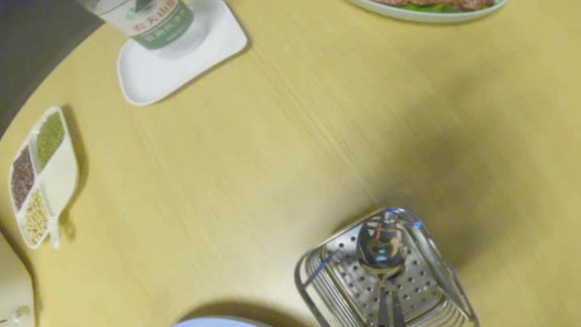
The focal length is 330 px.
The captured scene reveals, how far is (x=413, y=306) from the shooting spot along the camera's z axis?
0.227 metres

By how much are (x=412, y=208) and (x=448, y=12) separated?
0.228 m

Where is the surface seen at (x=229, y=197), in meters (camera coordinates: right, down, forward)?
(-0.054, 0.032, 0.290)

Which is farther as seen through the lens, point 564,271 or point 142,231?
point 142,231

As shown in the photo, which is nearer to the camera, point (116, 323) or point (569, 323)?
point (569, 323)

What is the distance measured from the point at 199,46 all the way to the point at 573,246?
43.3 centimetres

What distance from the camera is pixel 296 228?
0.272 metres

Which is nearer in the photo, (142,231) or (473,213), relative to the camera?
(473,213)

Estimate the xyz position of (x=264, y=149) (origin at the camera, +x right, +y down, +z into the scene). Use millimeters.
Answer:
(-23, -14, 292)

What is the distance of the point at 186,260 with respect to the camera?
28.8cm

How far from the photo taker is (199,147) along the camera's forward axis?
30.6cm

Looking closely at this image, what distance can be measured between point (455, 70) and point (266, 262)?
26.2cm

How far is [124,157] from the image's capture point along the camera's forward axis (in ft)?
1.057

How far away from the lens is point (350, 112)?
0.929 feet

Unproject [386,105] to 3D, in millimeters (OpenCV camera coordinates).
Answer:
(80, -60, 278)

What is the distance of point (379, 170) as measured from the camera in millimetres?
266

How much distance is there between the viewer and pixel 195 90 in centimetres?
32.0

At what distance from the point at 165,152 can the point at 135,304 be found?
175 mm

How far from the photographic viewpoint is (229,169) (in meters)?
0.295

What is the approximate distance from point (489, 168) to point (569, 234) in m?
0.107

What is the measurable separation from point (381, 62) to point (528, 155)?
165 millimetres
